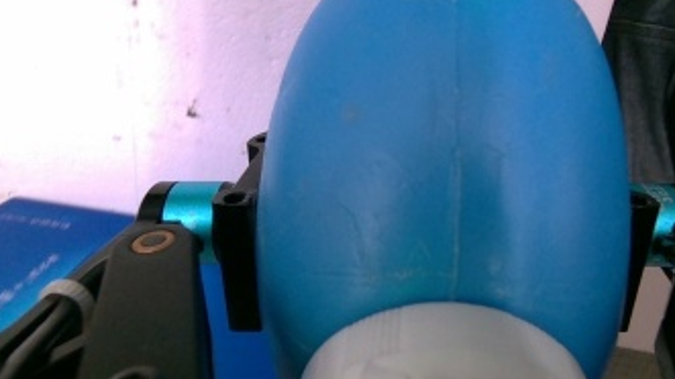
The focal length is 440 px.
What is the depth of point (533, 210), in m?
0.066
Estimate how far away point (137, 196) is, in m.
0.313
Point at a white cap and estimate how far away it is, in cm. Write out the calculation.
Position in the image: (443, 349)
Edges: (321, 348), (563, 348)
Size in the image = 563 - 321 = 242 px
Real size: about 3.3 cm
Distance from the camera = focal length * real size / size in the image = 440 * 3.3 / 242 = 6.0 cm
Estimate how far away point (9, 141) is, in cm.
30.1
